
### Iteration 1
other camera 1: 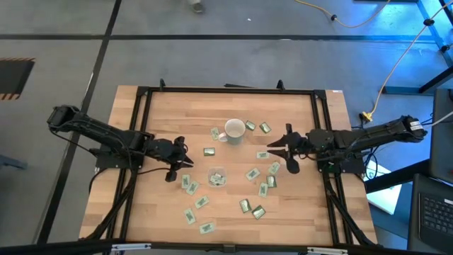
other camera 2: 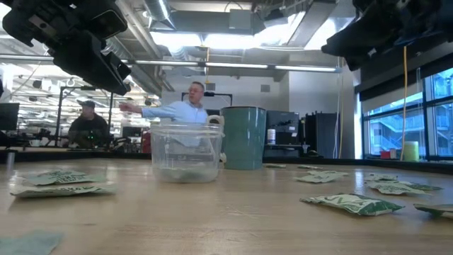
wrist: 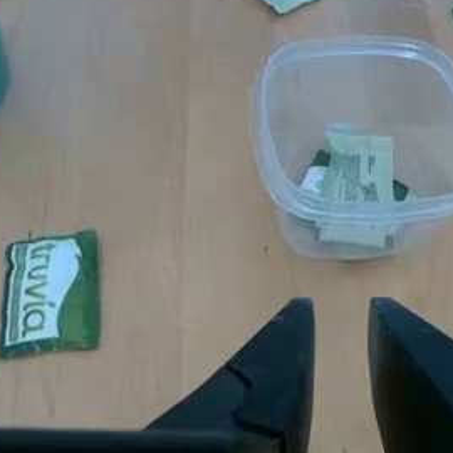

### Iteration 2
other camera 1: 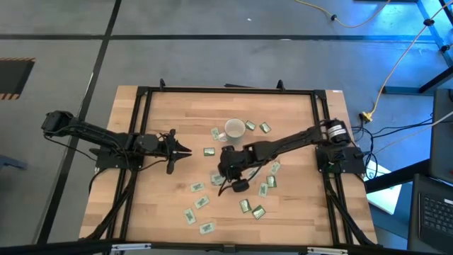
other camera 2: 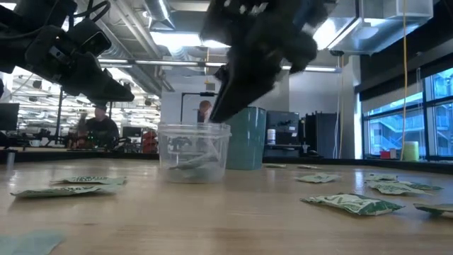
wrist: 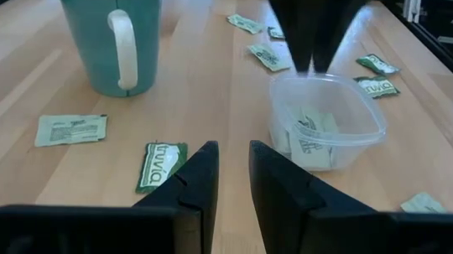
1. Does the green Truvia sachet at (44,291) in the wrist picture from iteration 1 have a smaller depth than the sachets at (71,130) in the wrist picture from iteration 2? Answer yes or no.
yes
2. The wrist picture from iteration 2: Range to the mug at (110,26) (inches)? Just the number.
9
